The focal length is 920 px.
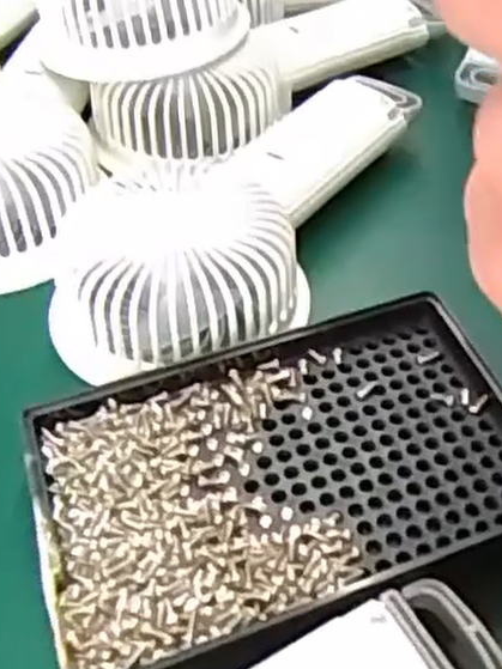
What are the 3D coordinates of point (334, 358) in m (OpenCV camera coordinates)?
(0.027, 0.008, 0.299)

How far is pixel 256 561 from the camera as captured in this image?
249 mm

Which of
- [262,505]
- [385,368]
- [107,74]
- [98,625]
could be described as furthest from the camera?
[107,74]

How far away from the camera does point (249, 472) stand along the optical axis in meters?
0.272

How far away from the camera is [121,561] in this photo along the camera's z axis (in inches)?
9.75

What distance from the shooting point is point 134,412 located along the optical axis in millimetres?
285

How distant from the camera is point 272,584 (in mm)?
244

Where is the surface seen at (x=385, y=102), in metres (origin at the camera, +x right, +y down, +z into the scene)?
(0.056, -0.098, 0.377)

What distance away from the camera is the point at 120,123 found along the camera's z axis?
14.93 inches

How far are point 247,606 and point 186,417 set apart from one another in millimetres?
66

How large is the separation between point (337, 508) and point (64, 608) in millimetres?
75

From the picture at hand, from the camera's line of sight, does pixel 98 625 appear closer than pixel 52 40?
Yes

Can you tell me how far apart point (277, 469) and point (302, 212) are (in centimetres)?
10.9

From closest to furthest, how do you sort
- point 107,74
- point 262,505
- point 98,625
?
point 98,625 < point 262,505 < point 107,74

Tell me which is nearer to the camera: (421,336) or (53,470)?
(53,470)

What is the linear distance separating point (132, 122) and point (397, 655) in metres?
0.240

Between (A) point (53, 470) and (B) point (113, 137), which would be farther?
(B) point (113, 137)

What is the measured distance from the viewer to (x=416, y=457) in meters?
0.272

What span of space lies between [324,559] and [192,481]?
45 mm

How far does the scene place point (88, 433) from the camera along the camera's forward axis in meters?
0.279

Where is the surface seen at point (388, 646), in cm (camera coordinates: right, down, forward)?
(3.2, 7.2, 22.0)

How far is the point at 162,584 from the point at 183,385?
6.8 cm

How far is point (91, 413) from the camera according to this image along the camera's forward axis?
0.933 feet
